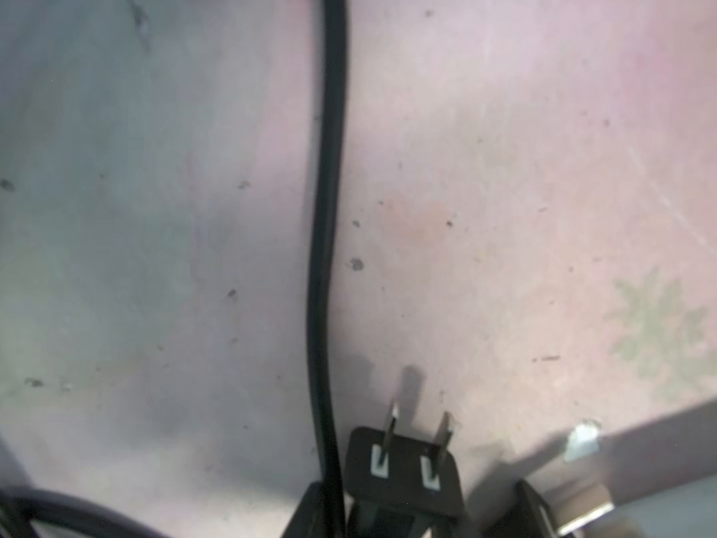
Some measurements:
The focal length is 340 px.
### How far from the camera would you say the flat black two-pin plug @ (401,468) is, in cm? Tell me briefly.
Looks like 7.6 centimeters.

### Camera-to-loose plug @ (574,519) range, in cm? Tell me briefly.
Roughly 8.2 centimeters.

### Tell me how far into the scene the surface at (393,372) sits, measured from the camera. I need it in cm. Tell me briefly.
Looks like 8.1 centimeters.

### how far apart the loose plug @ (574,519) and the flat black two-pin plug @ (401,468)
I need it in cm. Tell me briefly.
Estimated: 5.1 centimeters.

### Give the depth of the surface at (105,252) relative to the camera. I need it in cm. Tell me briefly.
Depth: 8.1 centimeters.

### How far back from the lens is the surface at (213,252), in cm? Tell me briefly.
Somewhere near 7.9 centimeters.

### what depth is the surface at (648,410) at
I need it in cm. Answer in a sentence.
That's 7.8 centimeters.

